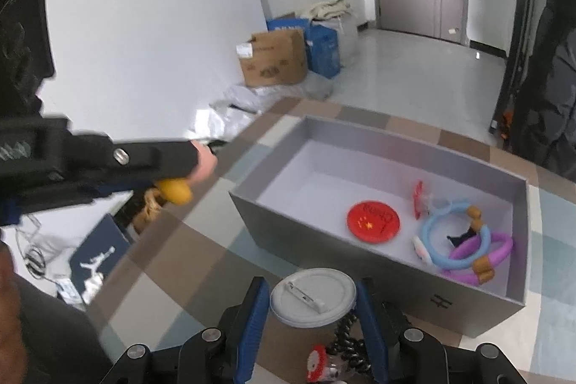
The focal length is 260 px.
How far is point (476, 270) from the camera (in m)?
0.130
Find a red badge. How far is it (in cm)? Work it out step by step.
Position in the image: (371, 221)
Endpoints: (347, 222), (400, 222)
Span in the image = 400 − 347 = 53 px
Physical span ≈ 4.2 cm
Depth = focal length × physical span / span in the image = 260 × 4.2 / 53 = 20.6 cm
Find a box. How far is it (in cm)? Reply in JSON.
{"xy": [272, 59], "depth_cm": 93.5}
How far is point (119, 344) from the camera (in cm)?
15.7
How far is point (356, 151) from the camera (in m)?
0.206
